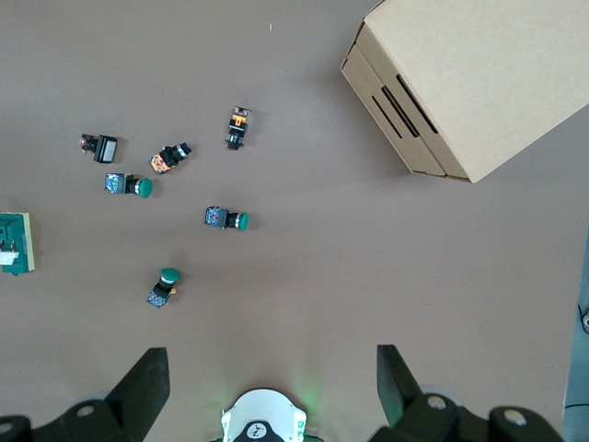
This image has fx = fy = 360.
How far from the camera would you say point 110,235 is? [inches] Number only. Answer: 28.5
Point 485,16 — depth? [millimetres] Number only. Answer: 412
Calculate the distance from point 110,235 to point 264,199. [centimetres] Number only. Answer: 32.5
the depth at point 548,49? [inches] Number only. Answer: 16.5
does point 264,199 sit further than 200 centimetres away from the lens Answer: No.
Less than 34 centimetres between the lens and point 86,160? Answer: No.
